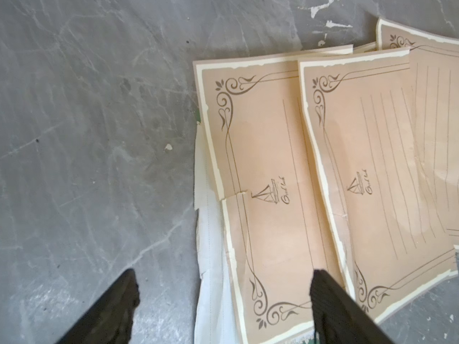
Input: I need to line up with the sheet at [399, 254]. How far sideways (centimetres)? No need to be exact.
Output: Right: 14 centimeters
Input: How far must you still advance to be level with the sheet at [399, 254] (centimetres)? No need to be exact.
Output: 7 centimeters
